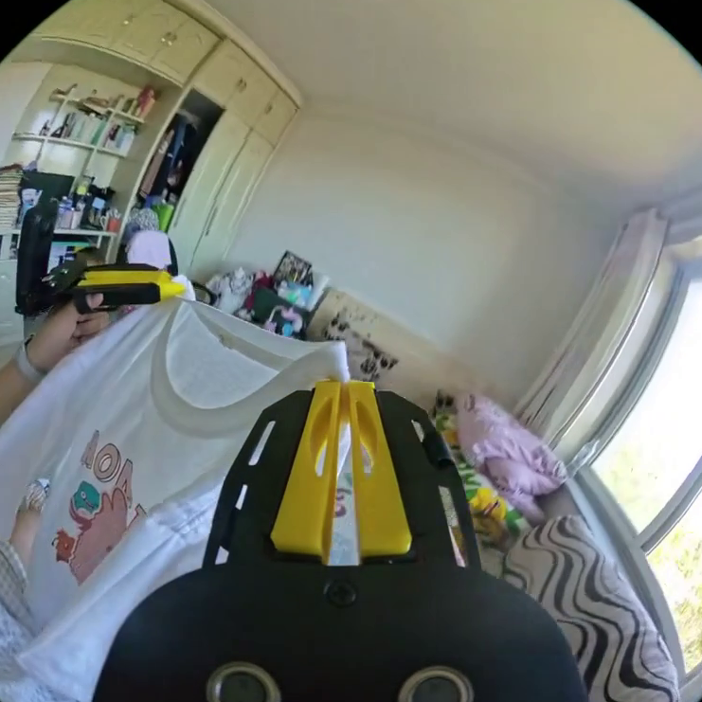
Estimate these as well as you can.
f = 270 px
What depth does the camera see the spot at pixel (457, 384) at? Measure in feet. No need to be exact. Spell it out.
Six feet

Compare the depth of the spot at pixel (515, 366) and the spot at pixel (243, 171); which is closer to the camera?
The spot at pixel (515, 366)

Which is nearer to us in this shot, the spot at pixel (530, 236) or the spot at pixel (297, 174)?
The spot at pixel (530, 236)

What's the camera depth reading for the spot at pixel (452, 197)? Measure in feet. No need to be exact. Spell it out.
Six feet

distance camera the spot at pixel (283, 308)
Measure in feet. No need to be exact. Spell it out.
Six feet

